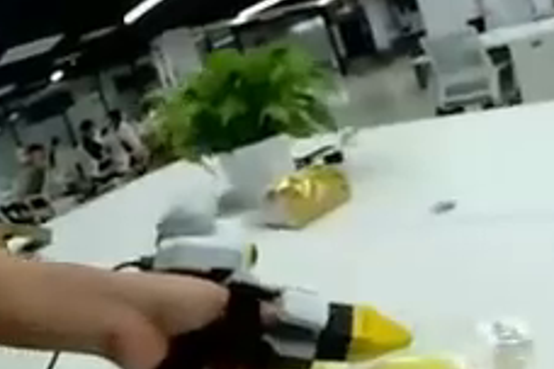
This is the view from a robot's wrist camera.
Operator: Using a camera-centered coordinate system with x right, y up, z forward, where is the potted plant, in centimeters?
Robot: (-7.6, 12.8, 94.5)
